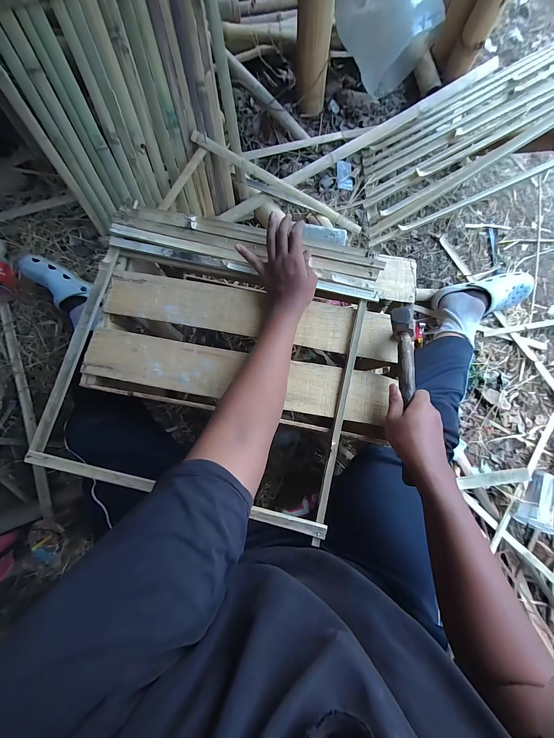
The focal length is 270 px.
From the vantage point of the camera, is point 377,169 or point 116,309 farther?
point 377,169

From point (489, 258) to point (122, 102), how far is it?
3.749 ft

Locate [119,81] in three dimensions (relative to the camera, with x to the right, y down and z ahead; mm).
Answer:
(-354, -645, 608)

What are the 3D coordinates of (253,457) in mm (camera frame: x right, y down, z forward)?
(-30, 111, 339)

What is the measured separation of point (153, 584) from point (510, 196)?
4.627 ft

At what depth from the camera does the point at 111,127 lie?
2.171ft

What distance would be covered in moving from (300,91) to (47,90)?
2.429ft

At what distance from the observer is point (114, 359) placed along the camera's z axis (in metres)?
0.498

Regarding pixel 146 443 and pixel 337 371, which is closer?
pixel 337 371

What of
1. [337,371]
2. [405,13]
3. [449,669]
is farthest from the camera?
[405,13]

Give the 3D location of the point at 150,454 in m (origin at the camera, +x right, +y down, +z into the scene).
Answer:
(-0.298, 0.201, 0.639)

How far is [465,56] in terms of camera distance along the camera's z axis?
32.11 inches

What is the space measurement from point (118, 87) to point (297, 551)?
1.003 m

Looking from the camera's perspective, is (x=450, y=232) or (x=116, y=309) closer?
(x=116, y=309)

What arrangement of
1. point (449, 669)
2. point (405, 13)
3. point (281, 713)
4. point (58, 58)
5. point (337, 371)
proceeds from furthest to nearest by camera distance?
point (405, 13), point (58, 58), point (337, 371), point (449, 669), point (281, 713)

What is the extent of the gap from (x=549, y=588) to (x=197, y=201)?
1467 millimetres

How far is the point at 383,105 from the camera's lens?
3.132ft

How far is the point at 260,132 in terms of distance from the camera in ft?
3.013

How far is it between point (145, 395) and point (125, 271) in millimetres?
257

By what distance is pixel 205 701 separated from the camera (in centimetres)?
17.0

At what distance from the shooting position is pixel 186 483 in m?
0.261

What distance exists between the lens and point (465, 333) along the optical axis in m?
0.746

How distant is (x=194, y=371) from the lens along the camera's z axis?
49.7 cm
